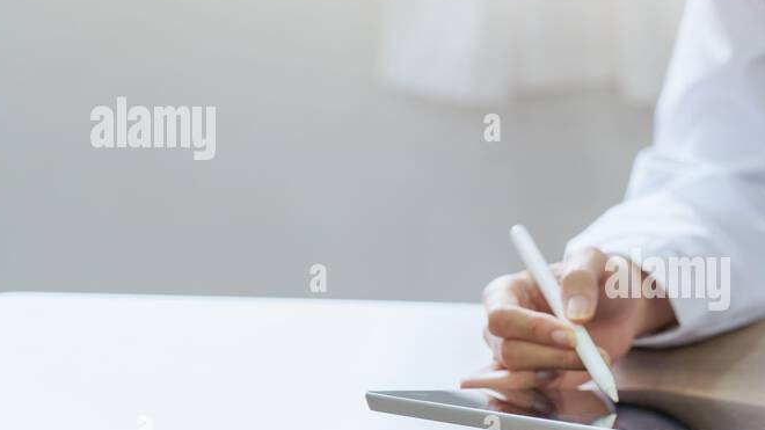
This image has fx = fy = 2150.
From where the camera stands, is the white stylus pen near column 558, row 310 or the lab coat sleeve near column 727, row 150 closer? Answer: the white stylus pen
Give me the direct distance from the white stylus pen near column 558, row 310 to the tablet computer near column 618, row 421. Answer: about 0.122 m
